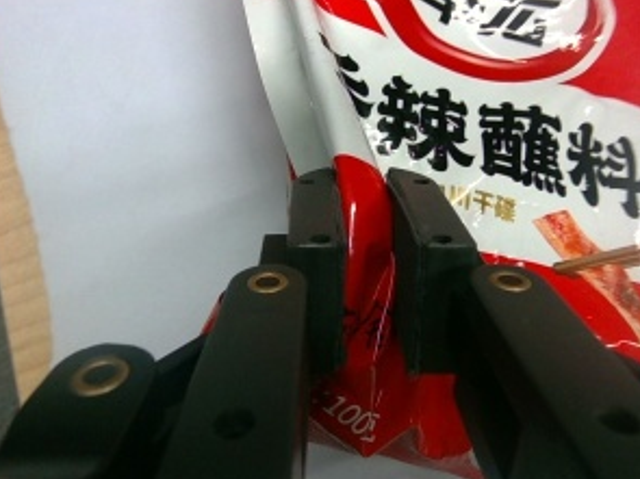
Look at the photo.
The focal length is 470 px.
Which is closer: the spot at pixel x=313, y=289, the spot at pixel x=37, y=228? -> spot at pixel x=313, y=289
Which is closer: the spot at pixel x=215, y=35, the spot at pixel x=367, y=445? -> spot at pixel x=367, y=445
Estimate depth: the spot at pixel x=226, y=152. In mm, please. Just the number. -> 131
